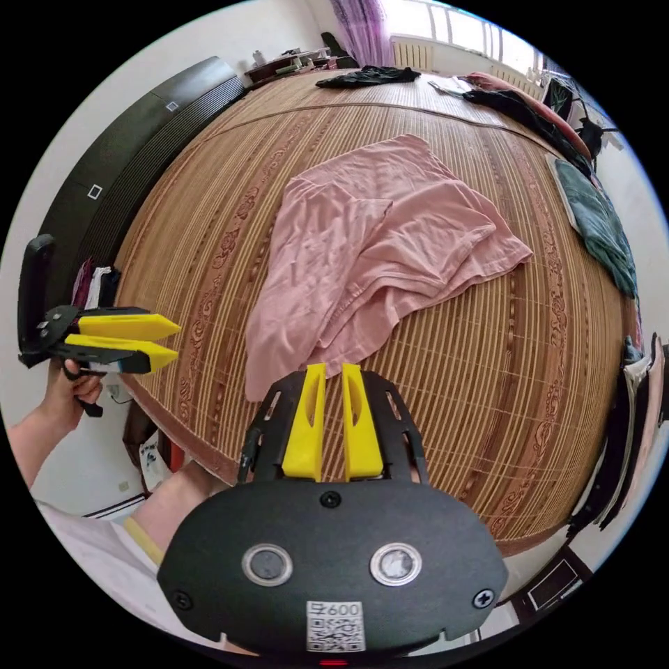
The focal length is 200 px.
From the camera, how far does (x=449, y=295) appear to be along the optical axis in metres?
0.231

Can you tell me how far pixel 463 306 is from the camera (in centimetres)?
22.6
